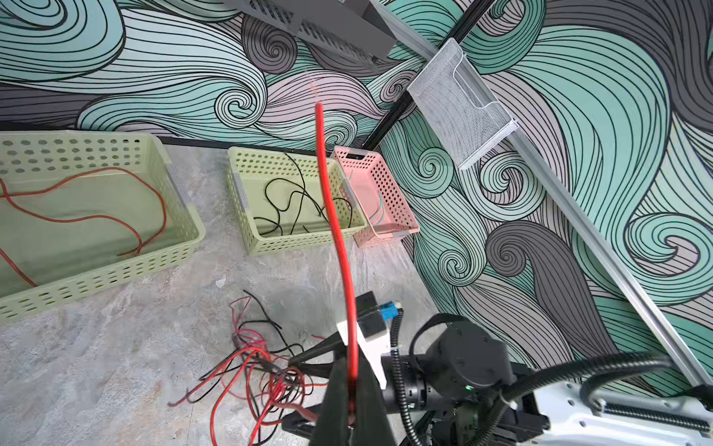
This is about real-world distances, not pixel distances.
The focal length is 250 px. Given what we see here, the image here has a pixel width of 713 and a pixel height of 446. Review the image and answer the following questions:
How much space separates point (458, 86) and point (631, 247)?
49.7cm

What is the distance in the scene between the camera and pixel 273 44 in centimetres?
51.6

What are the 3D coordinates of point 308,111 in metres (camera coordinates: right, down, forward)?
(-0.119, -0.311, 0.704)

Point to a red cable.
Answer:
(106, 213)

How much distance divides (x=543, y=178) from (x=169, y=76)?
81.7 centimetres

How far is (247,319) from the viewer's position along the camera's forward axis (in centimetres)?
45.0

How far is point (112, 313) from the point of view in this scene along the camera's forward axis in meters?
0.35

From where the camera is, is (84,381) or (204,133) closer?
(84,381)

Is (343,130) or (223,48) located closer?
(223,48)

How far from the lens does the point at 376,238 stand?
661 millimetres

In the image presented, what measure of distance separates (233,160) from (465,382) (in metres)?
0.51

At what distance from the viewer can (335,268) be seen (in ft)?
2.03

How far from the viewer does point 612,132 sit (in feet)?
1.71

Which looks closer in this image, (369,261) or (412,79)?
(369,261)

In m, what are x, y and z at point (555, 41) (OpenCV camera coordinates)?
(0.458, -0.394, 0.561)

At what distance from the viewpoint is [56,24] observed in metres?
0.36

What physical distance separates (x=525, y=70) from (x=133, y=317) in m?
0.92

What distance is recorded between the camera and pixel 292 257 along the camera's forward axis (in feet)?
1.85
